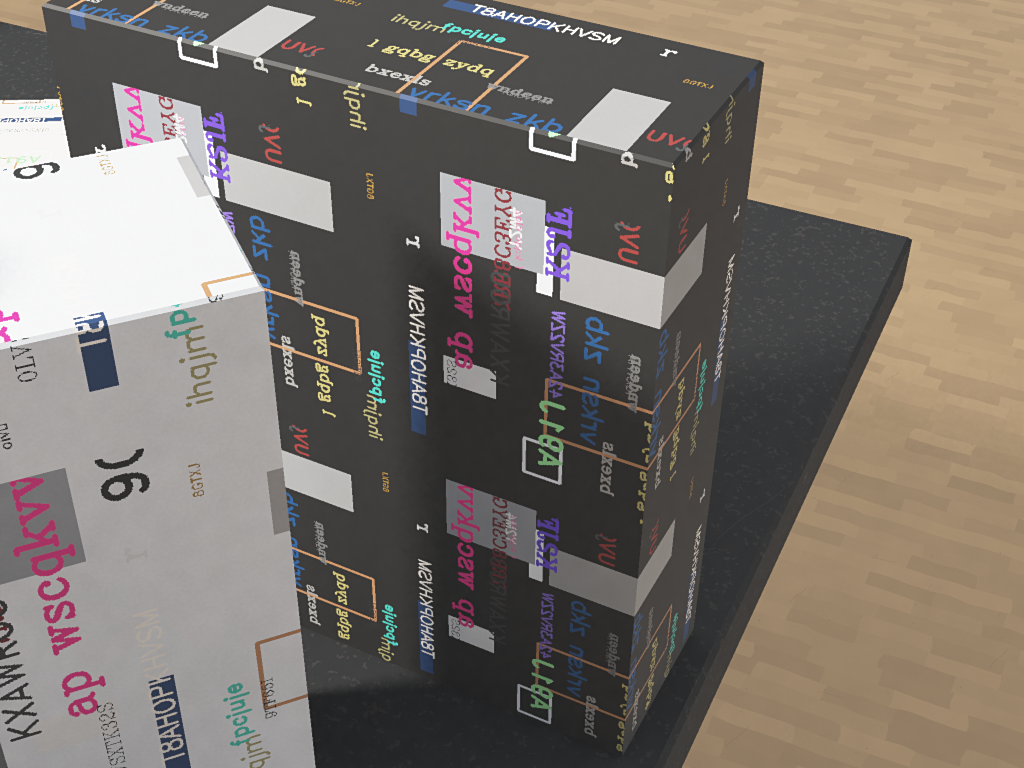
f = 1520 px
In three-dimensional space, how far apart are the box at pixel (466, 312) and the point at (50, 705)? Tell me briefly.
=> Around 13 cm.
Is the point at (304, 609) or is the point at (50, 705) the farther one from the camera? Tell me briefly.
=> The point at (304, 609) is farther.
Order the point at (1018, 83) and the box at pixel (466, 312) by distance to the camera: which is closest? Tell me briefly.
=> Should be the box at pixel (466, 312).
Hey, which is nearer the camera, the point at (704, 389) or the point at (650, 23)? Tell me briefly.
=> The point at (704, 389) is nearer the lens.
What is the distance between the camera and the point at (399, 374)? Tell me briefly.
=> Roughly 40 cm from the viewpoint.
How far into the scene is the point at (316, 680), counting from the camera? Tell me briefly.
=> It's about 47 cm away.
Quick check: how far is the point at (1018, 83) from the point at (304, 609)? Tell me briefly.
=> Somewhere around 195 cm.
